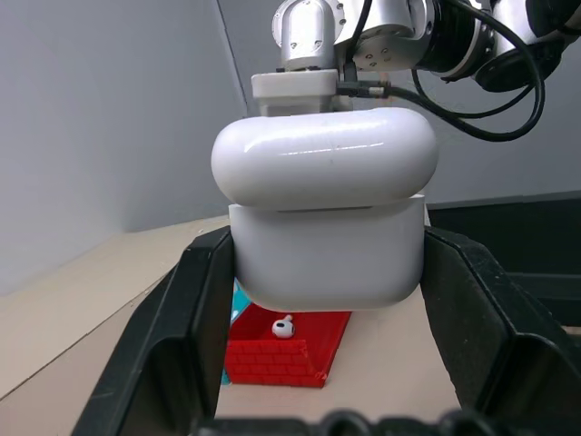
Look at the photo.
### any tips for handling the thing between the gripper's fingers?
keep a steady, gentle grip on its sides, since the glossy surface could be slippery.

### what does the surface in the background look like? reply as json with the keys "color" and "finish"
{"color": "beige", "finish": "smooth"}

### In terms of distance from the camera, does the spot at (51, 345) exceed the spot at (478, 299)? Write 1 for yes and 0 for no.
1

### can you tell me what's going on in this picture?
a gripper with black fingers is holding a glossy white case with a rounded lid, with a red container holding a small white item behind it and part of a robot arm with black cables above.

